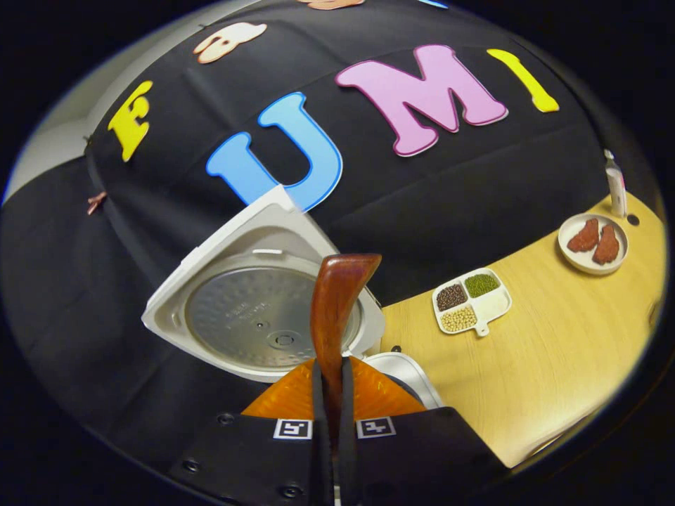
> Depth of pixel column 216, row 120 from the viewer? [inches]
about 16.5 inches
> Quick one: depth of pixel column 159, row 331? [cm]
about 18.8 centimetres
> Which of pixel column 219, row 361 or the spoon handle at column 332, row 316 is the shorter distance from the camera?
the spoon handle at column 332, row 316
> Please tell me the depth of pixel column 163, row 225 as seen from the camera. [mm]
about 516 millimetres
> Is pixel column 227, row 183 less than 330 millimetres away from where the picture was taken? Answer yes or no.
no
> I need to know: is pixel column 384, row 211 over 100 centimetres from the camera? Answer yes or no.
no
